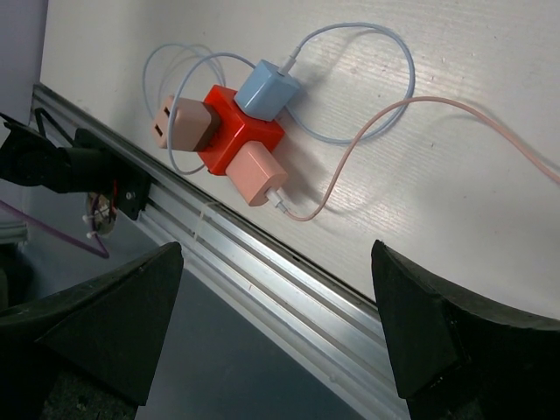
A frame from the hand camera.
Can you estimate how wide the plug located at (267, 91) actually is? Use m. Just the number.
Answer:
0.041
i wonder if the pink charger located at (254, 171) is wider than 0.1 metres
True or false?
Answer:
false
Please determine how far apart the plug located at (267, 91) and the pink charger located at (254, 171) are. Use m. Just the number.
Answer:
0.067
